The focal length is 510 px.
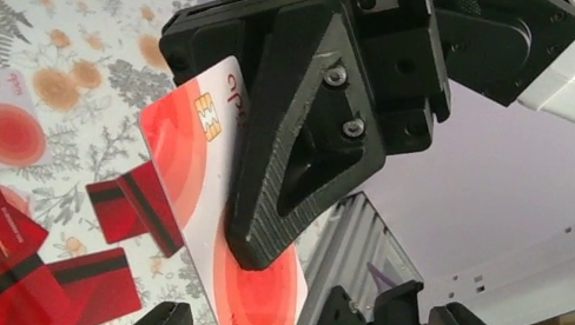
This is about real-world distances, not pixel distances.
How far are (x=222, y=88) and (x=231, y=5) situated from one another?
5.6cm

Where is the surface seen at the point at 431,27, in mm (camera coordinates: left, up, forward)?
(-49, 45, 169)

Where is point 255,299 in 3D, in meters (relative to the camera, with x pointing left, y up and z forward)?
(0.009, -0.037, 0.139)

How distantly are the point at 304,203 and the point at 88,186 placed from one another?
0.326 m

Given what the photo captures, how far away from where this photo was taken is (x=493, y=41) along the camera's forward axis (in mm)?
226

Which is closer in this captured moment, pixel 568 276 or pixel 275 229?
pixel 275 229

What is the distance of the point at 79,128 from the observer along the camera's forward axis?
447 millimetres

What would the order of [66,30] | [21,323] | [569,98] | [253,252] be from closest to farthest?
[253,252] → [569,98] → [21,323] → [66,30]

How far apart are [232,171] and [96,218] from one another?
32.2 cm

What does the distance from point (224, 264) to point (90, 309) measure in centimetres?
30.4

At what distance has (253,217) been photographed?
0.130 m

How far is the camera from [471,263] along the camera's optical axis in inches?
32.61

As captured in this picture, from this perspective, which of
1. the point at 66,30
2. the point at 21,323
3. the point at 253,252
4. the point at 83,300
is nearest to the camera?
the point at 253,252

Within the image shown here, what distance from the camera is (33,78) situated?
43.0 cm

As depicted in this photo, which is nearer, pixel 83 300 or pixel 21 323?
pixel 21 323

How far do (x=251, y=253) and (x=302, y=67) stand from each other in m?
0.054

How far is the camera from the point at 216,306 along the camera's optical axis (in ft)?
0.399

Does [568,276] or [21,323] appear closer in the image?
[21,323]

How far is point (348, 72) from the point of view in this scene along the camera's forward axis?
0.533 ft

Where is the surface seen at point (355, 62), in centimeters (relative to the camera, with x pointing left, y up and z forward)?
(-2.2, 3.2, 16.3)

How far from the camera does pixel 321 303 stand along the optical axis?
618 millimetres

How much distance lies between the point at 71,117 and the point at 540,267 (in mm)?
414

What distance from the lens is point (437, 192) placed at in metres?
0.785
